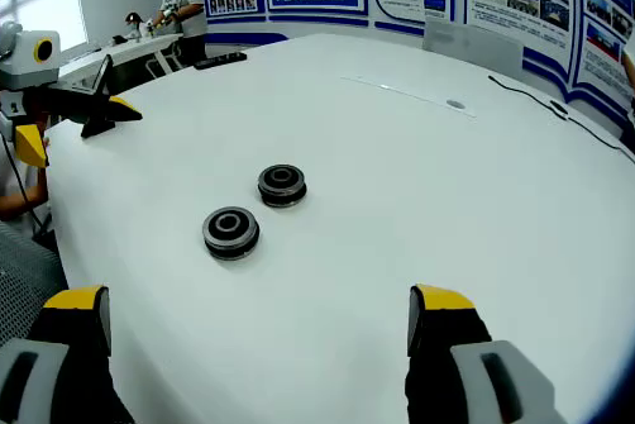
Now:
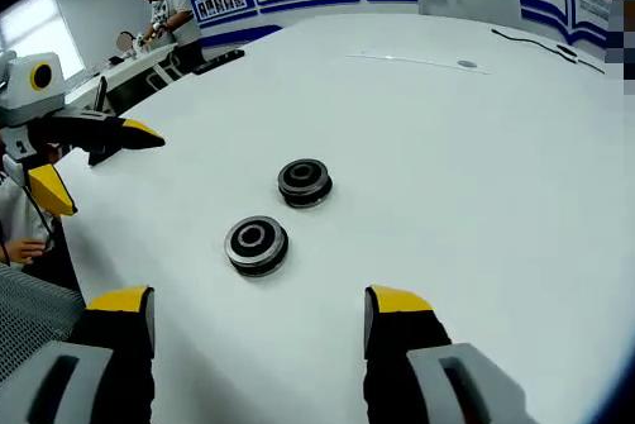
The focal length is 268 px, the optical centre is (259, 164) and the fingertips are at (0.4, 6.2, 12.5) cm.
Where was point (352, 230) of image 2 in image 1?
[319, 233]
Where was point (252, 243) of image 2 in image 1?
[227, 229]
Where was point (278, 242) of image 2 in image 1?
[251, 231]
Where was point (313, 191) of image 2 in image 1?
[289, 193]
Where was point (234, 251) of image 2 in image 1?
[210, 233]
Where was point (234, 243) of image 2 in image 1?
[211, 227]
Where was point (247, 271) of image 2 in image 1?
[219, 253]
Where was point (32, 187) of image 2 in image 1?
[16, 142]
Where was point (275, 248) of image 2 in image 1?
[248, 236]
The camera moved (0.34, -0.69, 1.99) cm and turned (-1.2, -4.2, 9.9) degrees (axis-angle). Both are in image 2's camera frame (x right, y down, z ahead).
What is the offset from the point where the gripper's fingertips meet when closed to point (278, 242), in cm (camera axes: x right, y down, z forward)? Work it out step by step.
In image 1: (251, 231)
Lens distortion: small
With the camera's turn undone = (251, 231) rotated by (1.2, 4.2, -9.9) degrees = (282, 224)
Disparity in y = 224 - 242 = -18 px
Pixels from centre = 224 - 164 = 60 px
Depth = (focal length · move down - pixels from centre · move ahead) / disparity = (268 · (-0.69) - 60 · 1.99) / (-18) = (-184.92 - 119.4) / (-18) = -304.32 / (-18) = 16.9 cm
Right of the camera ≈ 1.3 cm
Down from the camera ≈ 5.1 cm
Offset = (right, down, depth) - fingertips = (1.3, 5.1, 16.9) - (0.4, 6.2, 12.5) = (0.9, -1.1, 4.4) cm
Between the fingers? no
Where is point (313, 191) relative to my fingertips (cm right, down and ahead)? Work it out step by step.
In image 1: (289, 193)
Lens distortion: small
With the camera's turn undone = (289, 193) rotated by (1.2, 4.2, -9.9) degrees = (313, 180)
Disparity in y = 180 - 191 = -11 px
Pixels from centre = 180 - 164 = 16 px
Depth = (focal length · move down - pixels from centre · move ahead) / disparity = (268 · (-0.69) - 16 · 1.99) / (-11) = (-184.92 - 31.84) / (-11) = -216.76 / (-11) = 19.7 cm
Right of the camera = (x - centre x) · depth / focal length = (313 - 259) · 19.7 / 268 = 4.0 cm
Down from the camera = (y - centre y) · depth / focal length = (191 - 164) · 19.7 / 268 = 2.0 cm
Offset = (right, down, depth) - fingertips = (4.0, 2.0, 19.7) - (0.4, 6.2, 12.5) = (3.6, -4.2, 7.2) cm
Between the fingers? no
